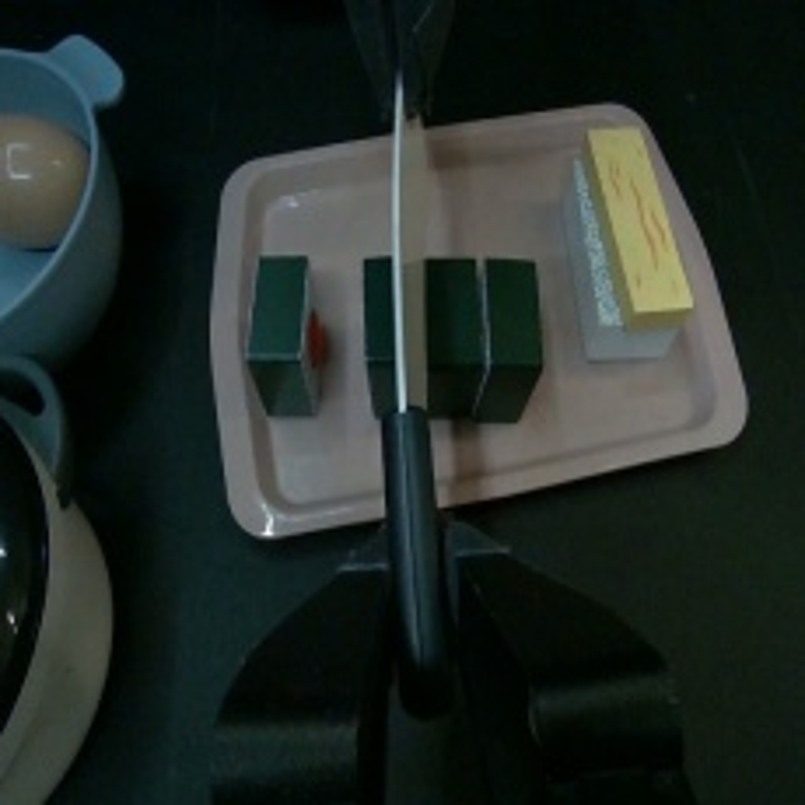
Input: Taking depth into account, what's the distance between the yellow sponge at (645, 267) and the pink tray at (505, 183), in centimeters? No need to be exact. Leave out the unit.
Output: 9
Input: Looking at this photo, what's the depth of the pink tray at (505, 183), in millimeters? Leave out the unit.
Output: 279
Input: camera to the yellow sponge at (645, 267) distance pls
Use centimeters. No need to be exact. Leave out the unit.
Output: 22
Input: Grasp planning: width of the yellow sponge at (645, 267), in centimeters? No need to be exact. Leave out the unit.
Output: 3
